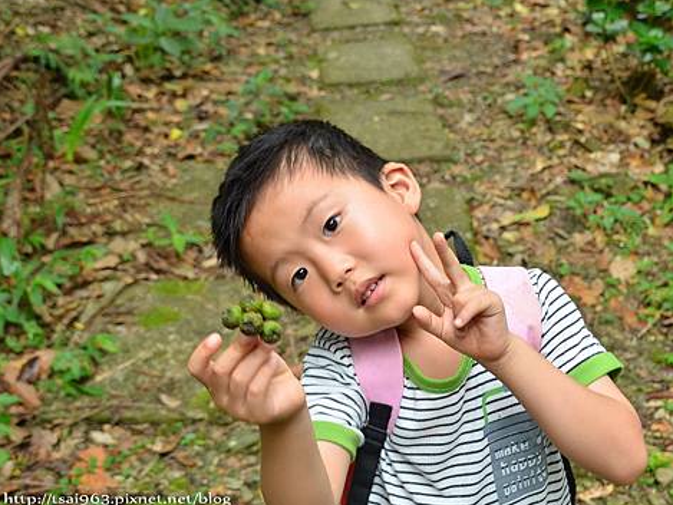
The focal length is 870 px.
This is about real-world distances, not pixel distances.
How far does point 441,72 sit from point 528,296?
4672 millimetres

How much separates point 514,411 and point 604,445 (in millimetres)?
224

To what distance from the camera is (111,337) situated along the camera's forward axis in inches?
153

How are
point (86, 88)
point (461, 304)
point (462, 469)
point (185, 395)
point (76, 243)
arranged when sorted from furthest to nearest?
point (86, 88), point (76, 243), point (185, 395), point (462, 469), point (461, 304)

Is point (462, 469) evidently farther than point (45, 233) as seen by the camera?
No

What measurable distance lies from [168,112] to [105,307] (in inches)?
81.0

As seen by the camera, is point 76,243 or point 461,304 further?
point 76,243

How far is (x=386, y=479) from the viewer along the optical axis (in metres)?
1.76

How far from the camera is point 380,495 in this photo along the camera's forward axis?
70.7 inches

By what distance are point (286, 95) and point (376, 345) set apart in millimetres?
4420

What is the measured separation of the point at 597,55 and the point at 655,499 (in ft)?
12.2

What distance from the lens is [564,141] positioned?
513 cm

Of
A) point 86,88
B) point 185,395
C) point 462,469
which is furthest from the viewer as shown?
point 86,88

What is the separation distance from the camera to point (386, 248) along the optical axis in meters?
1.61

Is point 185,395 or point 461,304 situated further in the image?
point 185,395

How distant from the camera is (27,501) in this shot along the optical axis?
10.4 ft

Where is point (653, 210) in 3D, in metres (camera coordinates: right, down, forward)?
(1.63, -0.22, 4.44)

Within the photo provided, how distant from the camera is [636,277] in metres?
4.04

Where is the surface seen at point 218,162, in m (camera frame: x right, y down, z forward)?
(-0.71, -0.54, 5.23)

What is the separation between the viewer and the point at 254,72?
6.35 m

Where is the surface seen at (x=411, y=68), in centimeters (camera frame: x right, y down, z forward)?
(54, -134, 631)

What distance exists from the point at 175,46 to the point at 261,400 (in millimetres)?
5313

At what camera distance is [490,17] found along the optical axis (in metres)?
7.06
